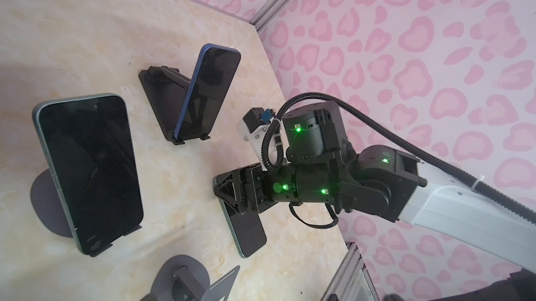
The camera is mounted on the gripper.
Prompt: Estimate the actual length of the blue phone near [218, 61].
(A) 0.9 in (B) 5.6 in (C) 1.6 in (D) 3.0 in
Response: (B) 5.6 in

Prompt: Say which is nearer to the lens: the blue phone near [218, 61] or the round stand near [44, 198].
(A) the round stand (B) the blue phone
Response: (A) the round stand

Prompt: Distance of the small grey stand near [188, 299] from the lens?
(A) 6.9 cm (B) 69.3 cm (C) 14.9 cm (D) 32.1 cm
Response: (D) 32.1 cm

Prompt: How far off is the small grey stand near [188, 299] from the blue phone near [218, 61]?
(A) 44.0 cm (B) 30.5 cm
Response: (B) 30.5 cm

